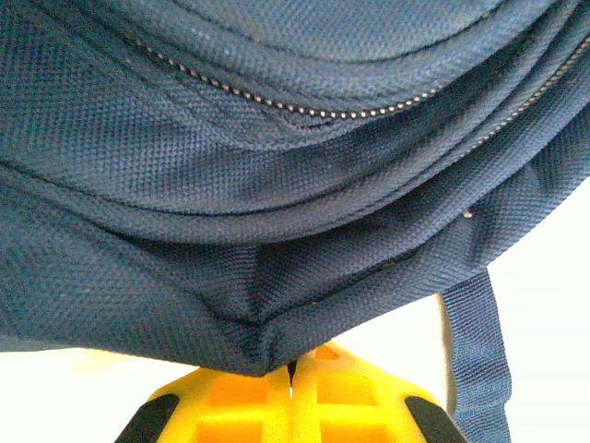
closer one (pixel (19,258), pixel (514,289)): pixel (19,258)
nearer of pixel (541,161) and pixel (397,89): pixel (397,89)
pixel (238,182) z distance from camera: 3.1 inches
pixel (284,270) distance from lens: 3.5 inches
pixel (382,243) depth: 3.5 inches
